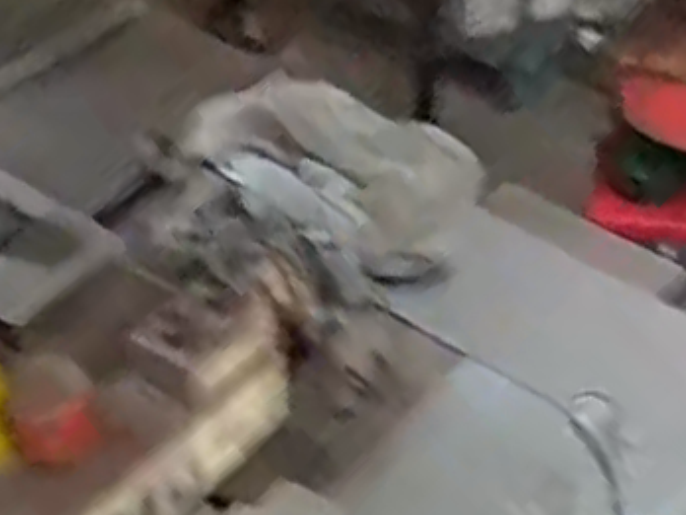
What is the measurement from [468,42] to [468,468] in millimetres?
2072

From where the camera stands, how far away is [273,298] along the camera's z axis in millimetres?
629

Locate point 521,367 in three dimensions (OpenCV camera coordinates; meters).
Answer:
(0.121, 0.075, 0.793)

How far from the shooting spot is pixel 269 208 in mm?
857

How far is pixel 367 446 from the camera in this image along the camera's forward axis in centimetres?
74.6

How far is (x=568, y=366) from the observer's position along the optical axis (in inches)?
31.16

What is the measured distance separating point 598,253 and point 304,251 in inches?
8.48

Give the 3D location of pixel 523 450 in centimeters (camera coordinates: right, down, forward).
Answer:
(11.5, 12.3, 74.1)

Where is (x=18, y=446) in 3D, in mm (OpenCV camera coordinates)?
(-153, 91, 571)

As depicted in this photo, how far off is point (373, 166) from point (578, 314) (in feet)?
0.602

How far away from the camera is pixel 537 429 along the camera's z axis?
2.479ft

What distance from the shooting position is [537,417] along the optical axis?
0.764 metres

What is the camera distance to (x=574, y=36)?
2.789m

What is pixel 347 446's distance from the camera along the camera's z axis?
743mm

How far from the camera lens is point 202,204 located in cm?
89.4
